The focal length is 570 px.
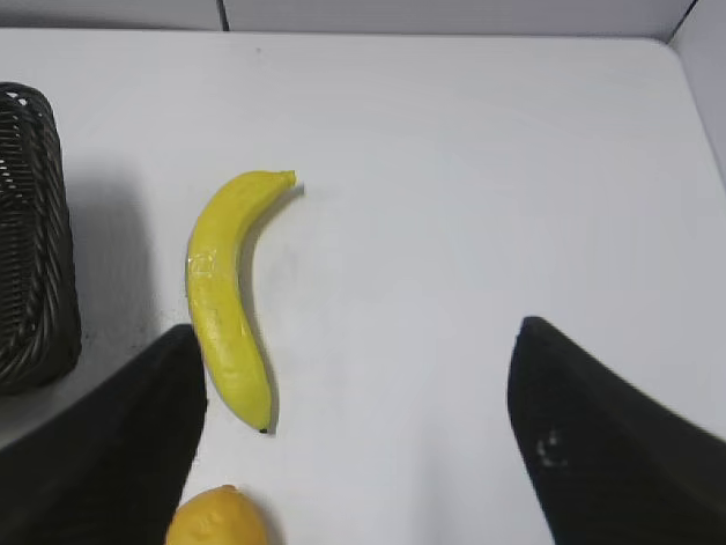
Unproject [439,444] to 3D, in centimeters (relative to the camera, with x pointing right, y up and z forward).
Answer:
(4.6, -10.3, 34.5)

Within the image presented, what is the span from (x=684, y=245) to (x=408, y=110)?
0.222 metres

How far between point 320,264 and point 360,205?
2.11 inches

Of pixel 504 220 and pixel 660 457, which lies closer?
pixel 660 457

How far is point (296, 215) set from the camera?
402mm

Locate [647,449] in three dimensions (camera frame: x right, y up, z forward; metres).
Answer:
(0.037, -0.023, 0.075)

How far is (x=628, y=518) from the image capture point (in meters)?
0.076

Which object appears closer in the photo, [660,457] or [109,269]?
[660,457]

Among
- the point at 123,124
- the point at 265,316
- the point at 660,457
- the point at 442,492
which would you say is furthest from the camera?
the point at 123,124

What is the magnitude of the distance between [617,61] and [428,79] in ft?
0.519

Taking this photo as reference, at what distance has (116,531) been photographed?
82 millimetres

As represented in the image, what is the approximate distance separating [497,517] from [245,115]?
32.7 cm

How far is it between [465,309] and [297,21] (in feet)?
0.904

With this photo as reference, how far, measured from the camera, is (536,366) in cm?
10.6

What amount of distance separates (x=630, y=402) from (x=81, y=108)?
45.4 centimetres

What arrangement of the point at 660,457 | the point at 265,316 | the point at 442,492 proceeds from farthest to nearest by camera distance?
the point at 265,316, the point at 442,492, the point at 660,457

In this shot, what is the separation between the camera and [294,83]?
0.447m

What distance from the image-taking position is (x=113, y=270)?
15.09 inches

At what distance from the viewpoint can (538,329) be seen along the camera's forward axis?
0.369ft

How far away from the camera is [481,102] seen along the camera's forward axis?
443mm

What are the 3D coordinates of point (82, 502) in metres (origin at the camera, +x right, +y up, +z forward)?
(-0.035, -0.028, 0.072)

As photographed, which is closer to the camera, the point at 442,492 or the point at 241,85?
the point at 442,492

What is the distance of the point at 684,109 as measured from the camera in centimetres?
44.3
